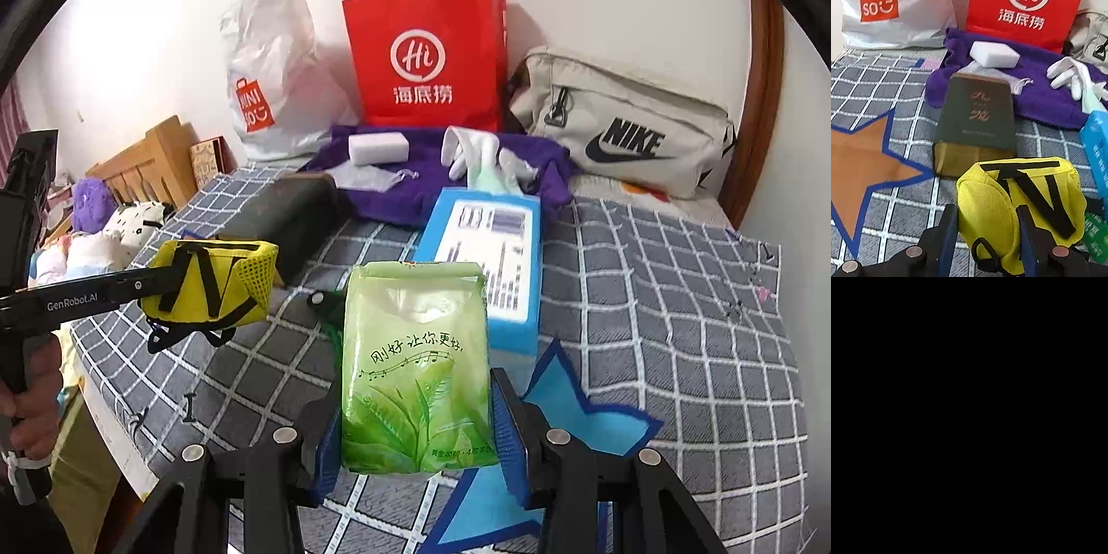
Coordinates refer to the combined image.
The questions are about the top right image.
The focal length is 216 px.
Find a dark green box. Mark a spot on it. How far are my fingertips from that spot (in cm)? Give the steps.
Where the fingertips would meet: at (985, 212), depth: about 13.1 cm
Dark green box: at (976, 123), depth: about 20.6 cm
Ahead = object depth - fingertip depth = 20.6 - 13.1 = 7.5 cm
Right of the fingertips: about -1.0 cm
Down from the fingertips: about -6.6 cm
Straight-line distance = sqrt(ahead^2 + right^2 + down^2) = sqrt(7.5^2 + (-1.0)^2 + (-6.6)^2) = 10.0 cm
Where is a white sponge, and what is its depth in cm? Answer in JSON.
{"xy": [995, 54], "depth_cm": 34.5}
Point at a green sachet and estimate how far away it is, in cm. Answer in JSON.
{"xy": [1098, 235], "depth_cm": 21.7}
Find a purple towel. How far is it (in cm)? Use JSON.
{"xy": [1046, 102], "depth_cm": 29.3}
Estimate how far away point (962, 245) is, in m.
0.19
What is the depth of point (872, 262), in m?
0.16
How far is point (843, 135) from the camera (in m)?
0.23
